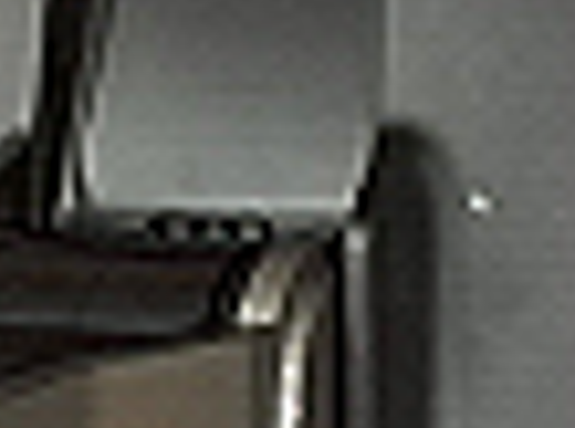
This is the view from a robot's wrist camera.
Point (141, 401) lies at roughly 31.1 centimetres from the camera.
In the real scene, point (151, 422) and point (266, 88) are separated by 21.8 centimetres, point to point.
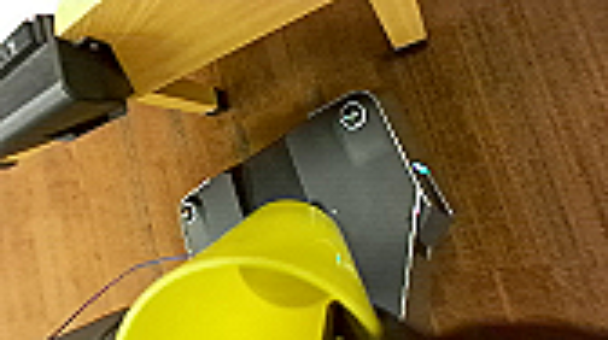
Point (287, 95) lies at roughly 106.3 centimetres from the camera.
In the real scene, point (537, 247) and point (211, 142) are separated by 104.6 centimetres, point to point.
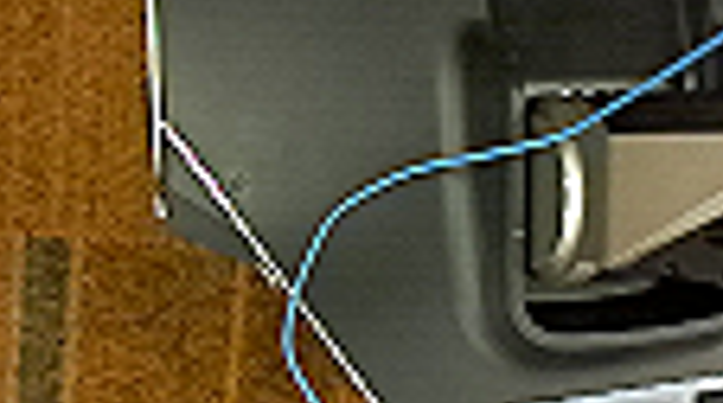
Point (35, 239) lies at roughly 65.5 centimetres from the camera.
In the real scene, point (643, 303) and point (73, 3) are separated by 62.5 centimetres, point to point.
